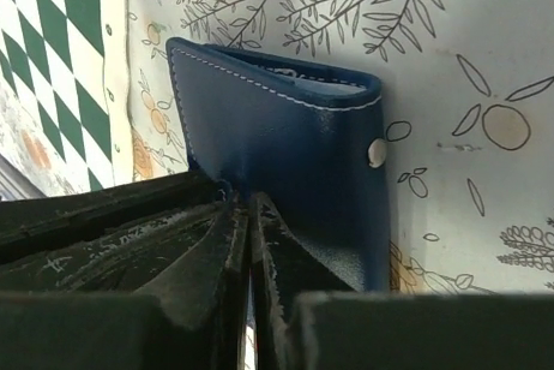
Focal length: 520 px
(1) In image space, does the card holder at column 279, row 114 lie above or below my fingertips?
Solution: above
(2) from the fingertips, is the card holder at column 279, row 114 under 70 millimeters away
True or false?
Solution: true
